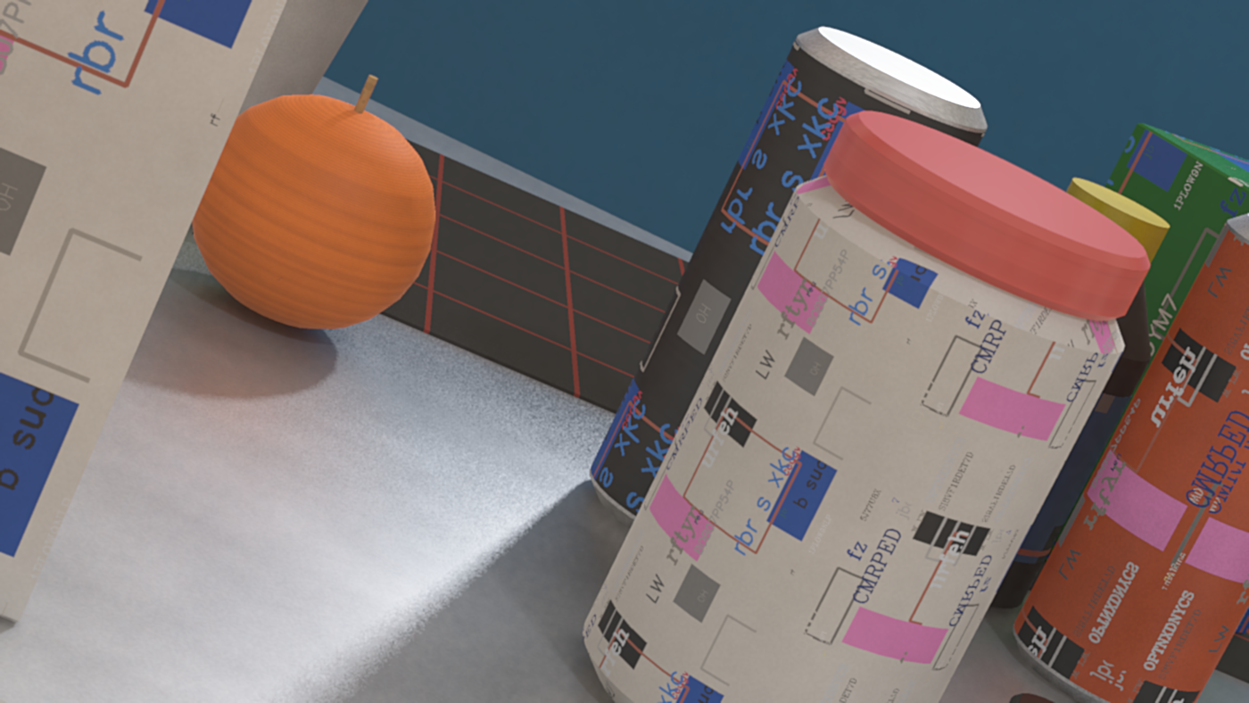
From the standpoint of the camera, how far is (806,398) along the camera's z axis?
1.980ft

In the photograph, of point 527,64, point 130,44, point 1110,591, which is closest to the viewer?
point 130,44

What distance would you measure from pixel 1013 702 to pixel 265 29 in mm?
310

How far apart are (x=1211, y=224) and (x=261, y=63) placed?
0.298 m

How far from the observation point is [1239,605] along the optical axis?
0.780 metres

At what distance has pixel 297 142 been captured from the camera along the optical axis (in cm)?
75.5

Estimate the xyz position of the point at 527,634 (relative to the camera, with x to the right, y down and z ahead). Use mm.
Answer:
(-21, 63, 651)

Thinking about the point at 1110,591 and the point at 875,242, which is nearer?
the point at 875,242

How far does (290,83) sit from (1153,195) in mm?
273

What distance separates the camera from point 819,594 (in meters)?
0.607

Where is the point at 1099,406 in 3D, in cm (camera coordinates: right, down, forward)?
(13.1, 1.5, 81.2)

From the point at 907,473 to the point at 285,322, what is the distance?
23.1 cm

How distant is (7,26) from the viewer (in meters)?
0.508

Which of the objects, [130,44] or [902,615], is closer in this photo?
[130,44]

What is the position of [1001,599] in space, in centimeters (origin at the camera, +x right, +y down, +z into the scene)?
(10.6, 7.0, 82.8)

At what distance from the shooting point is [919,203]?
594 mm

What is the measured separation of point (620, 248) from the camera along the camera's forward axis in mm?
1035

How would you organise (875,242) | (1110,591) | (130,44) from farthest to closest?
(1110,591) > (875,242) > (130,44)

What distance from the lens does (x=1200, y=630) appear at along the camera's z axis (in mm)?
776

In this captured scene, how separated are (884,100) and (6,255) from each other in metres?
0.264

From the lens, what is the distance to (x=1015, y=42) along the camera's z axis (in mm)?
1414

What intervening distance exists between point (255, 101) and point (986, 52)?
0.570 m
